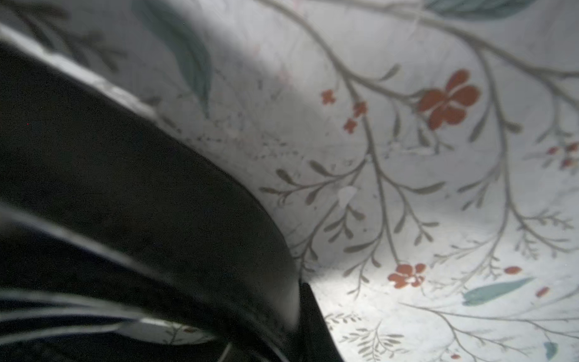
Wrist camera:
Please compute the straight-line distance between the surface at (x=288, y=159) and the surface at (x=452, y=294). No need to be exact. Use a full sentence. The distance of the surface at (x=288, y=159) from the surface at (x=452, y=294) is about 11 centimeters.
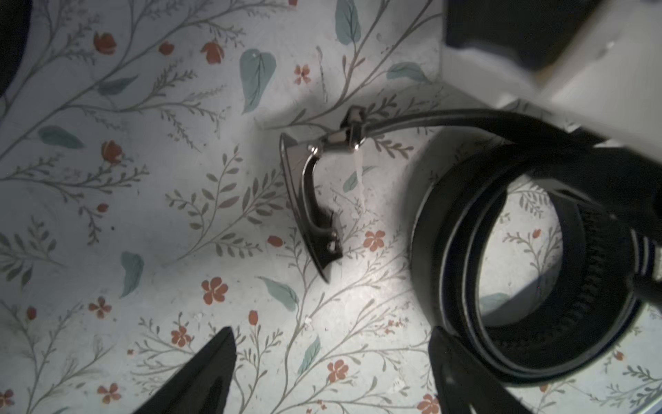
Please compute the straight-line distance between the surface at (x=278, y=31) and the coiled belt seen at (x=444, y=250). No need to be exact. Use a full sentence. The distance of the surface at (x=278, y=31) from the coiled belt seen at (x=444, y=250) is about 14 centimeters.
